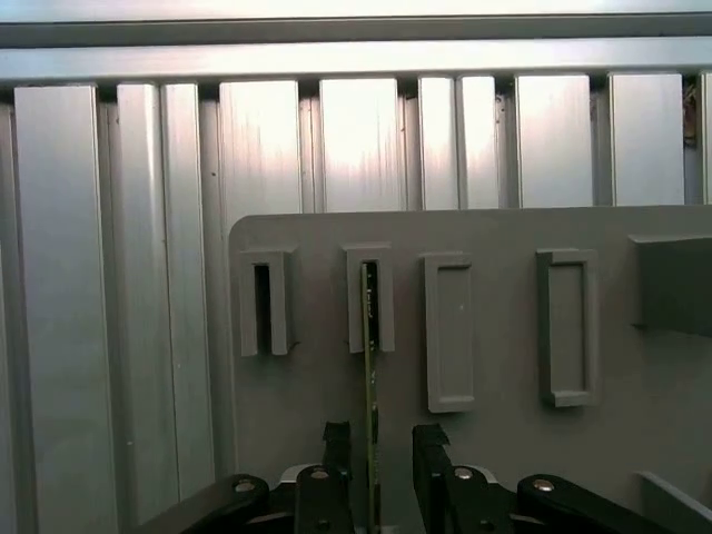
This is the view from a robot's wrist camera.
- What is the longest dimension of the grey slot block at (567, 283), in m?
- 0.06m
